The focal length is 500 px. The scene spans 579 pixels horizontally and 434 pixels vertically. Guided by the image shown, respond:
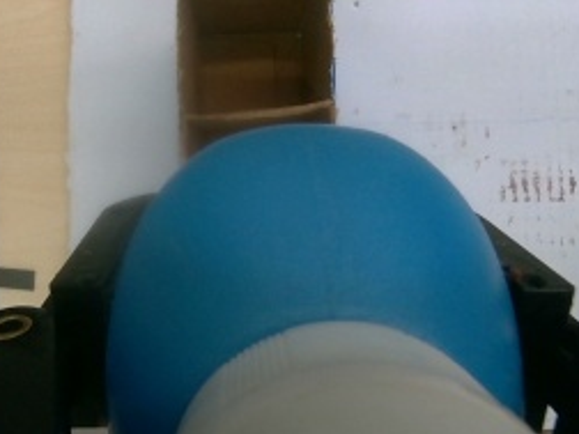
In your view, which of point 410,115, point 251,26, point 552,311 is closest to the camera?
point 552,311

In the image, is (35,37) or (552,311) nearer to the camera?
(552,311)

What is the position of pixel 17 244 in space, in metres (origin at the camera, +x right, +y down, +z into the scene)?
(-0.278, 0.029, 0.483)

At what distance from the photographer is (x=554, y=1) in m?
0.502

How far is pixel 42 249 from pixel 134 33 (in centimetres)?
23.6

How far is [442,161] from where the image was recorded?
19.98 inches

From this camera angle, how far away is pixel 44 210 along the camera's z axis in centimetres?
48.3

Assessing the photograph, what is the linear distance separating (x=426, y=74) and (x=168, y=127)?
0.833 ft

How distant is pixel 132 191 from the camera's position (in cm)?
48.1

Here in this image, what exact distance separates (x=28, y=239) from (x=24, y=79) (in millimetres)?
163

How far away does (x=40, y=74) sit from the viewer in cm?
47.3

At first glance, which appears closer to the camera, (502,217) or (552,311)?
(552,311)

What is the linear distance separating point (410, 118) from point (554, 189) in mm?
164

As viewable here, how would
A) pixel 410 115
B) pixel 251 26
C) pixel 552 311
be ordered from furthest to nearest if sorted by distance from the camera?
pixel 410 115
pixel 251 26
pixel 552 311

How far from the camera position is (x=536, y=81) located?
0.508 meters

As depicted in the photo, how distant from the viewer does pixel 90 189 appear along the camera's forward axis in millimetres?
479

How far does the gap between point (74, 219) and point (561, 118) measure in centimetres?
49.4

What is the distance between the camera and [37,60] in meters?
0.472

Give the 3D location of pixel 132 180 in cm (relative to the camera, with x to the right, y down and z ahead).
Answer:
(-15.6, -3.6, 48.0)

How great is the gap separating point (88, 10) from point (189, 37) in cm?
17.9

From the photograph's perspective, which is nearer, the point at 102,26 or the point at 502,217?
the point at 102,26

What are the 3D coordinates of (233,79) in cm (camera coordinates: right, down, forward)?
(-5.4, -13.2, 47.0)

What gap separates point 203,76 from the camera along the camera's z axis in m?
0.466
